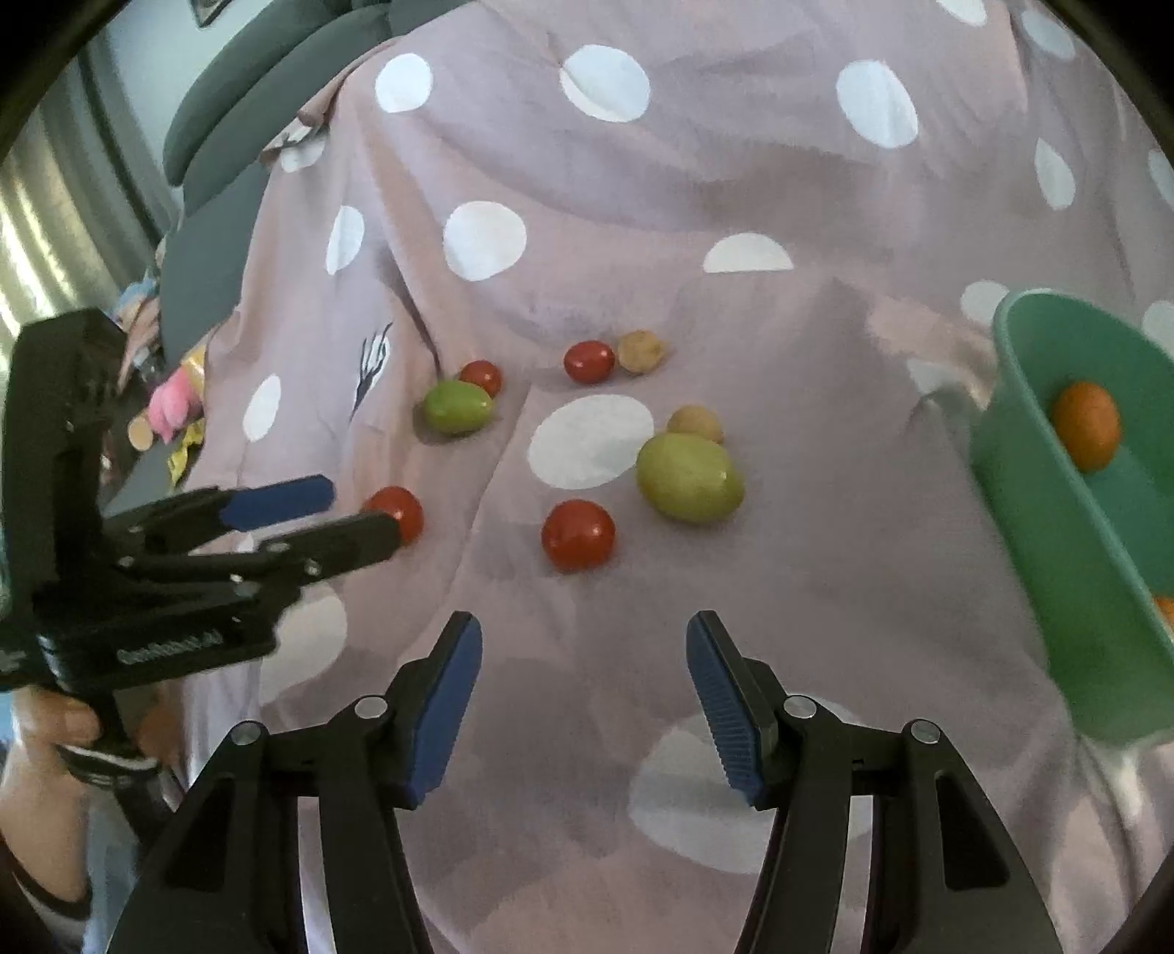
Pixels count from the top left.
> Which direction should the big yellow-green fruit @ (x=690, y=478) be pushed, away from the camera or toward the camera, so it ends up the same distance from the lens as the small red tomato @ (x=589, y=360)?
away from the camera
> To set a cup at the far left of the pair in the image, next to which object should it go, the big yellow-green fruit @ (x=690, y=478) or the green fruit @ (x=457, y=406)?
the green fruit
> If a cloth were dragged sideways across the view toward the right, which would be the final one it met, the big yellow-green fruit @ (x=690, y=478) or the green fruit @ (x=457, y=406)?
the big yellow-green fruit
> Suppose a radar at the camera lens pinged once. Would the echo off the green fruit @ (x=457, y=406) arrive before the echo off the big yellow-green fruit @ (x=690, y=478)?
no
